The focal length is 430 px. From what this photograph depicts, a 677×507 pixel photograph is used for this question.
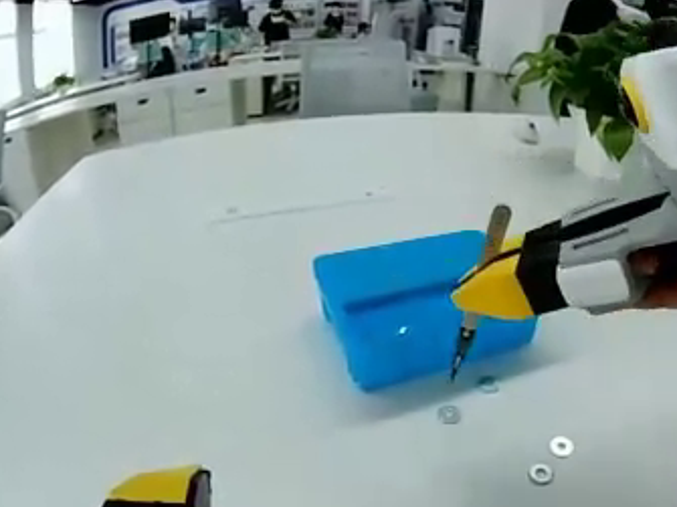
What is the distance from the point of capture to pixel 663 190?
0.16 meters

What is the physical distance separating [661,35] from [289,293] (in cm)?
70.2

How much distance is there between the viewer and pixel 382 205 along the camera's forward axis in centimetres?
58.9

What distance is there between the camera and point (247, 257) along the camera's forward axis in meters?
0.48

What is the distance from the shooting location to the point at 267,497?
233 millimetres

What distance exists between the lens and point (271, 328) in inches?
14.80

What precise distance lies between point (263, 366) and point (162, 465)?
116mm

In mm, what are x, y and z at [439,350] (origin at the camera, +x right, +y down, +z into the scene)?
(72, 71, 300)

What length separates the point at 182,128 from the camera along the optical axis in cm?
237.1

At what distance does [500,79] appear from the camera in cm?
285.2

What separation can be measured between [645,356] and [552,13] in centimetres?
280.2

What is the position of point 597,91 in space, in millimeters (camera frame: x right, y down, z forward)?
(414, -280, 584)

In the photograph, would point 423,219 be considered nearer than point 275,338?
No

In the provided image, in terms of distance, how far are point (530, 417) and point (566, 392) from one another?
4.1cm

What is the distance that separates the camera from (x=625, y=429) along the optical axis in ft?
0.78

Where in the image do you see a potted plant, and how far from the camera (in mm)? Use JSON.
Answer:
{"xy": [570, 79], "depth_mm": 614}

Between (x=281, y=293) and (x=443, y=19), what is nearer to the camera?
(x=281, y=293)
